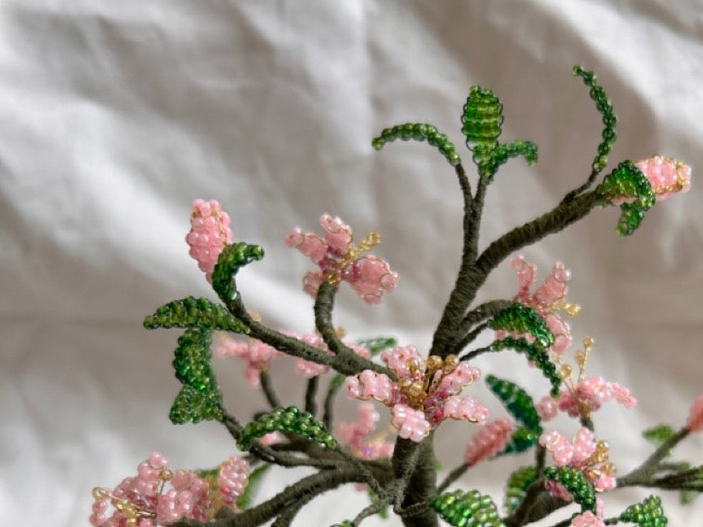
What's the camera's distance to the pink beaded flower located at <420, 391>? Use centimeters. The depth is 38.9 cm.
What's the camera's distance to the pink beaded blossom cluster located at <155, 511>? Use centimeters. The depth is 41.2 cm.
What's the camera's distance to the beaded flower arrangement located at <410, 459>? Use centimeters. The depth is 40.7 cm.
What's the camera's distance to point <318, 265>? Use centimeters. The depth is 43.0 cm.
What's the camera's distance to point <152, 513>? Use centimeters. The depth is 41.3 cm.
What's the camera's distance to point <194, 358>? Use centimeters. The depth is 39.2 cm.
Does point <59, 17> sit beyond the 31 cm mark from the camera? yes
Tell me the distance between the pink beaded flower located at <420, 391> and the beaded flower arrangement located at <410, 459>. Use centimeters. The distance is about 2.3 cm.
